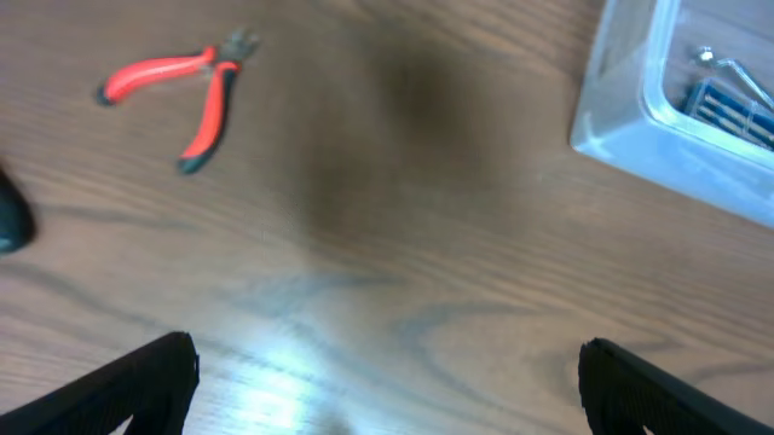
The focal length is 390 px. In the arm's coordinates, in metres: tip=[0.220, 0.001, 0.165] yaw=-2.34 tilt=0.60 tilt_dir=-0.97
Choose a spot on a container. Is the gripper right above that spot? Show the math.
Container: pixel (637, 128)
Where the gripper would land: (352, 301)
Offset right in the picture ≈ 0.156 m
Offset up in the picture ≈ 0.102 m
Picture right, in the arm's axes = (cos(yaw), sin(yaw)) = (cos(-2.34), sin(-2.34)) = (-0.696, -0.718)
Picture up, in the arm's axes = (-sin(yaw), cos(yaw)) = (0.718, -0.696)
Move = offset right × picture right + offset up × picture up = 0.156 × (-0.696, -0.718) + 0.102 × (0.718, -0.696) = (-0.035, -0.183) m
Goal = tip + move = (0.220, 0.001) + (-0.035, -0.183) = (0.185, -0.182) m
Length of the move = √((-0.035)² + (-0.183)²) = 0.186 m
Lined up (within 0.02 m)? 0.186 ≥ 0.02, so no
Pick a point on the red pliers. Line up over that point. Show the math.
Red pliers: pixel (219, 59)
Where the gripper would land: (352, 301)
Offset right in the picture ≈ -0.096 m
Offset up in the picture ≈ 0.166 m
Picture right, in the arm's axes = (cos(yaw), sin(yaw)) = (cos(-2.34), sin(-2.34)) = (-0.696, -0.718)
Picture up, in the arm's axes = (-sin(yaw), cos(yaw)) = (0.718, -0.696)
Move = offset right × picture right + offset up × picture up = -0.096 × (-0.696, -0.718) + 0.166 × (0.718, -0.696) = (0.186, -0.047) m
Goal = tip + move = (0.220, 0.001) + (0.186, -0.047) = (0.406, -0.046) m
Length of the move = √(0.186² + (-0.047)²) = 0.192 m
Lined up before moving (within 0.02 m)? 0.192 ≥ 0.02, so no
